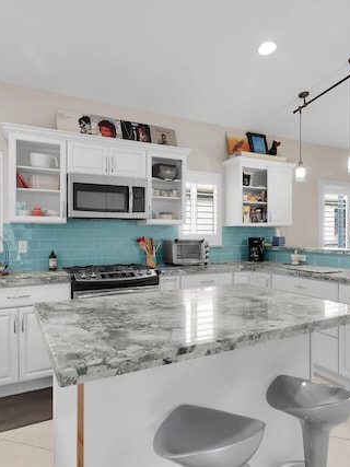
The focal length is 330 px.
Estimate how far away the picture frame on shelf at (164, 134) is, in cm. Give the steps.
Endpoints: (150, 133), (176, 137)
Actual size ≈ 30.7 cm
Apparent size = √((176 − 150)² + (137 − 133)²) = 26 px
Depth = focal length × actual size ÷ apparent size = 330 × 30.7 ÷ 26 = 389.7 cm
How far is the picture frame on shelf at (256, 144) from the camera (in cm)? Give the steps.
Endpoints: (256, 133), (256, 153)
Actual size ≈ 27.8 cm
Apparent size = 153 − 133 = 20 px
Depth = focal length × actual size ÷ apparent size = 330 × 27.8 ÷ 20 = 458.7 cm
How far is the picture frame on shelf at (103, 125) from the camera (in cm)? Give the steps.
Endpoints: (90, 124), (120, 129)
Actual size ≈ 31.8 cm
Apparent size = √((120 − 90)² + (129 − 124)²) = 30 px
Depth = focal length × actual size ÷ apparent size = 330 × 31.8 ÷ 30 = 349.8 cm
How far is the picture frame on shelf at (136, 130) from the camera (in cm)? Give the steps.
Endpoints: (120, 129), (150, 134)
Actual size ≈ 33.3 cm
Apparent size = √((150 − 120)² + (134 − 129)²) = 30 px
Depth = focal length × actual size ÷ apparent size = 330 × 33.3 ÷ 30 = 366.3 cm
